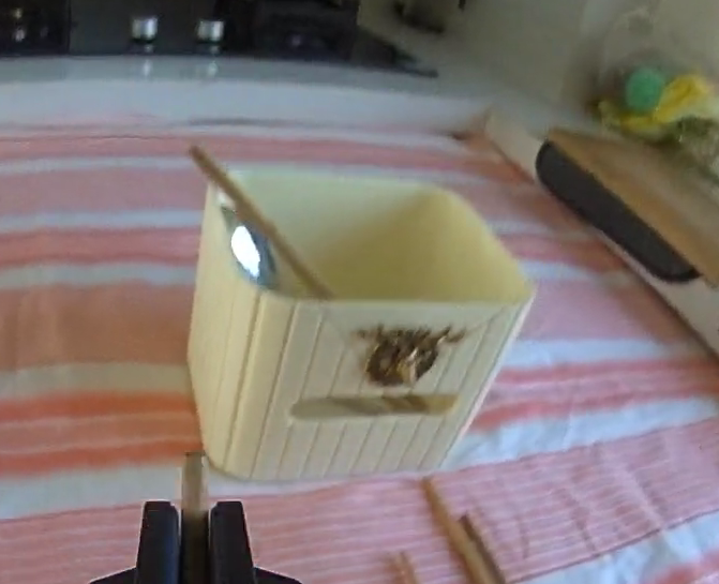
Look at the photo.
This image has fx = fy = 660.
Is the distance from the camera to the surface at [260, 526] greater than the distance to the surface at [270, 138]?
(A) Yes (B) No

B

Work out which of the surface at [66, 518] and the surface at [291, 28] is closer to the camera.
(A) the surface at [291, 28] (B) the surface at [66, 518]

B

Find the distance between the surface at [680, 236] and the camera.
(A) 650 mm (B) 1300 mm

A

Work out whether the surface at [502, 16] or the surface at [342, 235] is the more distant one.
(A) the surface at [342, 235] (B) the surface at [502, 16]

B

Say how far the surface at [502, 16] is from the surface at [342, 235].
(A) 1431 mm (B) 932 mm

B

